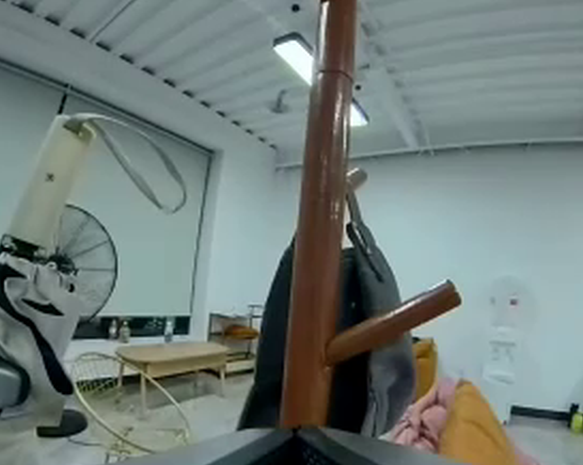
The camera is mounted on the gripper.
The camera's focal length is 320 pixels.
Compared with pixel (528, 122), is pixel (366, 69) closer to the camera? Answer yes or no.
Yes
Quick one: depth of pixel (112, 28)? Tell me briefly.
Pixel (112, 28) sits about 213 cm away.
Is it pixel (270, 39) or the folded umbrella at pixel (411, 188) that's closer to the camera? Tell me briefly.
I don't see the folded umbrella anywhere in the frame.
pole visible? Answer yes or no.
Yes
